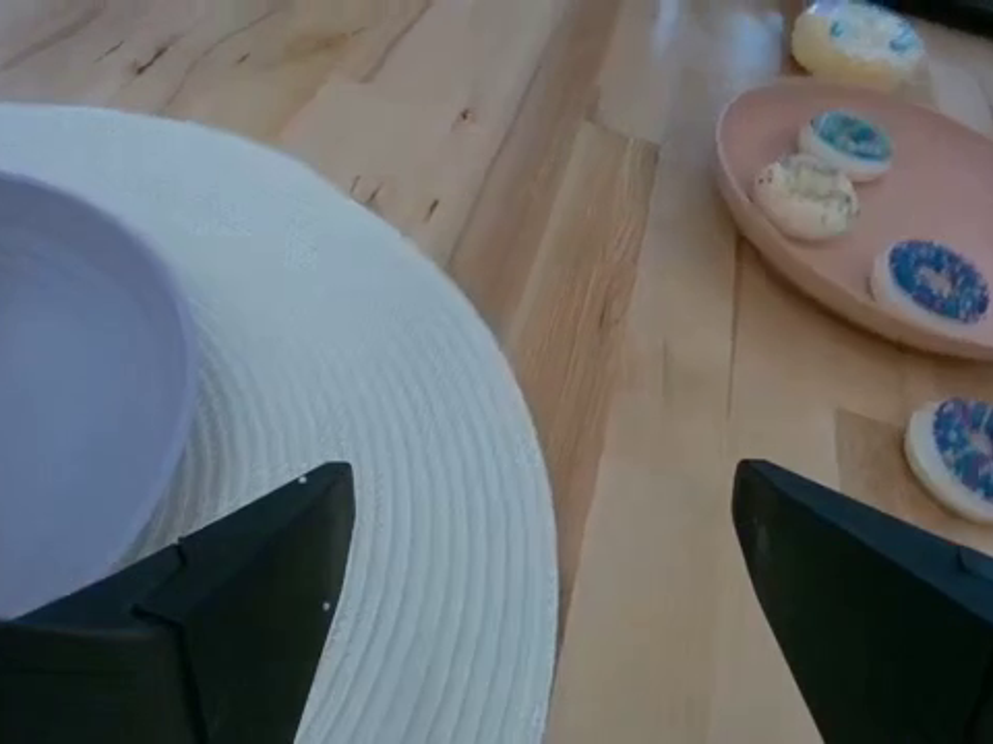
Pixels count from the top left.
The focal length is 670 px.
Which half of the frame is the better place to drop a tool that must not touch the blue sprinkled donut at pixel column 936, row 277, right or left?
Left
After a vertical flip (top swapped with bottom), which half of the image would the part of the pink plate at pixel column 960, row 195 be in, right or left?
Right
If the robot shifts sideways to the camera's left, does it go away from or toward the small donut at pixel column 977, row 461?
Away from
